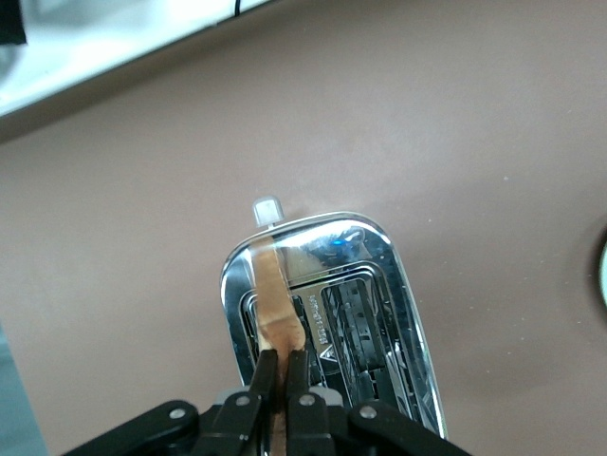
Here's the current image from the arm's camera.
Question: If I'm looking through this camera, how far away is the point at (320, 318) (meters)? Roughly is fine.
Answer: Approximately 0.30 m.

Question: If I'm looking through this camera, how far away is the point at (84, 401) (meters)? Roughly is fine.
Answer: Approximately 0.51 m.

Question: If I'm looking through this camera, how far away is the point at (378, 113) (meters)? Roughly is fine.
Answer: Approximately 0.46 m.

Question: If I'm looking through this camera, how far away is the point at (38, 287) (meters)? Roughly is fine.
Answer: Approximately 0.51 m.

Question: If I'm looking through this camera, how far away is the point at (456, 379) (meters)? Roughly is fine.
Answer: Approximately 0.47 m.

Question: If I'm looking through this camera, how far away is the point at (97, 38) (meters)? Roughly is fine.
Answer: Approximately 0.48 m.

